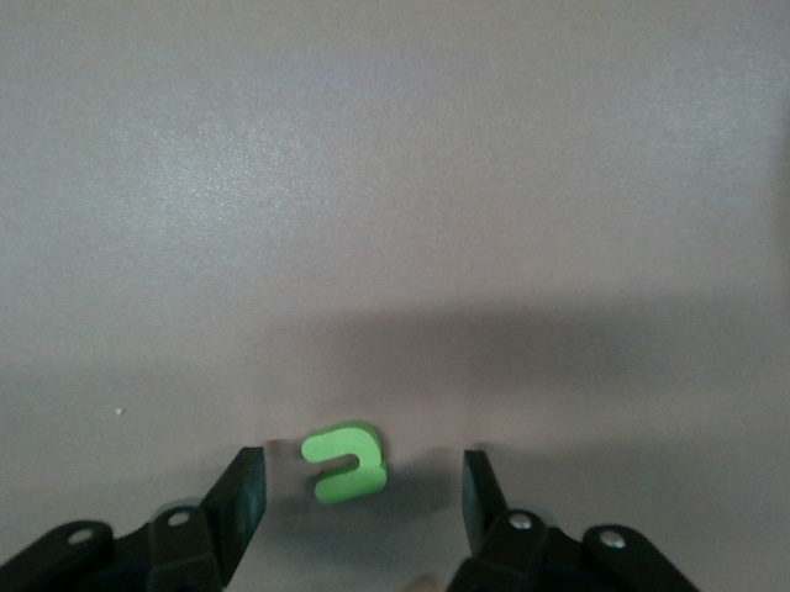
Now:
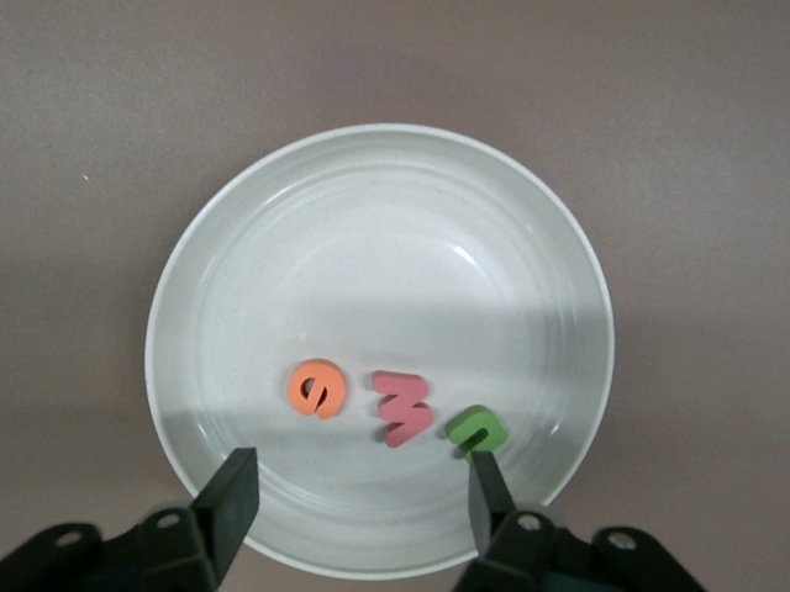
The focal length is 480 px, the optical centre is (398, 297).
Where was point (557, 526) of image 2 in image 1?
on the gripper
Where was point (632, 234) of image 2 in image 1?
out of view
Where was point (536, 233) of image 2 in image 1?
out of view
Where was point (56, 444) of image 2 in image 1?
[719, 365]
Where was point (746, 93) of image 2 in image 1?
out of view
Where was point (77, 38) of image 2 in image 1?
out of view
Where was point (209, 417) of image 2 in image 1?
out of view
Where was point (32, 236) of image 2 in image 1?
[664, 91]
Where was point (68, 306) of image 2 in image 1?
[716, 174]
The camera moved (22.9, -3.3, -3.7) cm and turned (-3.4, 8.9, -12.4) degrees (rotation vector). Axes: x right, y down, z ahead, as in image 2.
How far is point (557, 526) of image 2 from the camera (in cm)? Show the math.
Match in image 1: it moves with the camera, so can't triangulate
Estimated depth: about 11.2 cm
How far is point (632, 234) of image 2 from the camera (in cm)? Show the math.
Match in image 1: out of view, so can't triangulate
Estimated depth: about 23.2 cm
